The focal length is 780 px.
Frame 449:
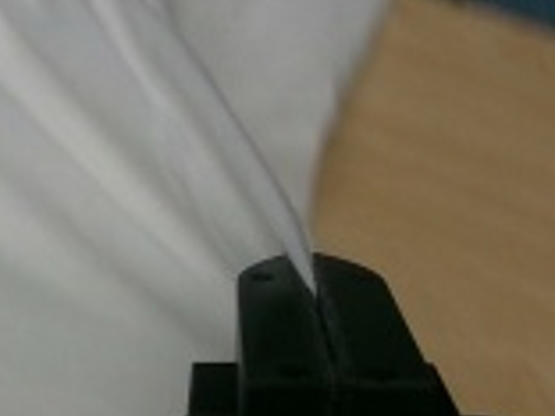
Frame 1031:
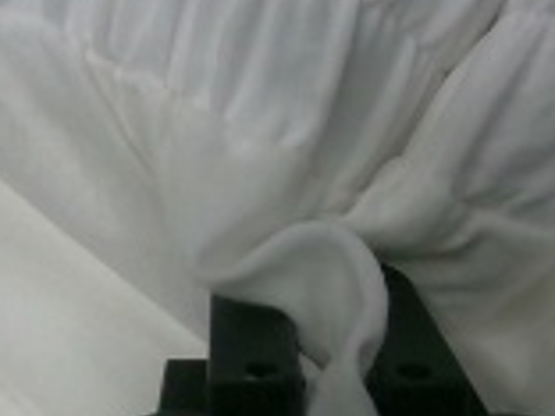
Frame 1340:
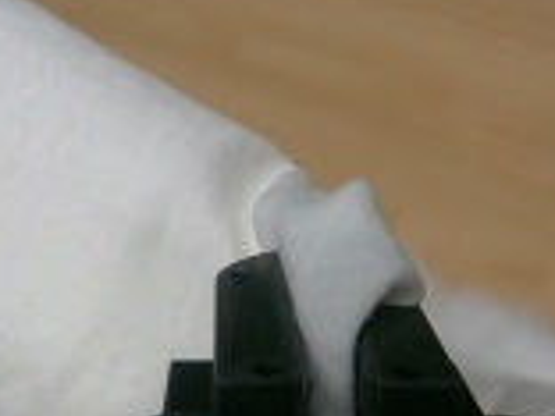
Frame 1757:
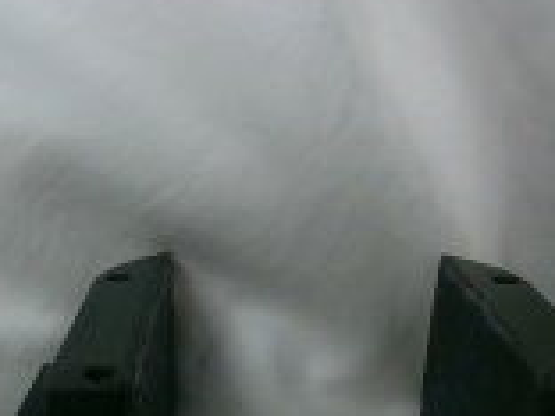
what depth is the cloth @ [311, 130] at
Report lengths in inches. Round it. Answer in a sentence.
The estimated depth of the cloth @ [311, 130] from the camera is 4 inches.

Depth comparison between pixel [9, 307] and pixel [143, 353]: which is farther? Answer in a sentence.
Comparing pixel [9, 307] with pixel [143, 353], the object at greater depth is pixel [9, 307].

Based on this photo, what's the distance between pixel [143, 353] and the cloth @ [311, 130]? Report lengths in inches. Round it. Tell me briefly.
Straight-line distance, pixel [143, 353] to the cloth @ [311, 130]: 2 inches.

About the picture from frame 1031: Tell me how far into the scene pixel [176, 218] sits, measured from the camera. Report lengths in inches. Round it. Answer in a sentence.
The distance between the camera and pixel [176, 218] comes out to 4 inches.

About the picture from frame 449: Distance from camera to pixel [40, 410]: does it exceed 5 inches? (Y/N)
Y

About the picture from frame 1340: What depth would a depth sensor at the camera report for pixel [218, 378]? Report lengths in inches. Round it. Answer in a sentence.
Pixel [218, 378] is at a depth of 3 inches.

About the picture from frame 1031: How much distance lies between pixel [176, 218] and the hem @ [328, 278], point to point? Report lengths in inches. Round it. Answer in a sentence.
The actual distance between pixel [176, 218] and the hem @ [328, 278] is close to 1 inch.

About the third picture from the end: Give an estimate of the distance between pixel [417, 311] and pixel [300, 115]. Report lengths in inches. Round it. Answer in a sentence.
Pixel [300, 115] lies at a distance from pixel [417, 311] of about 1 inch.

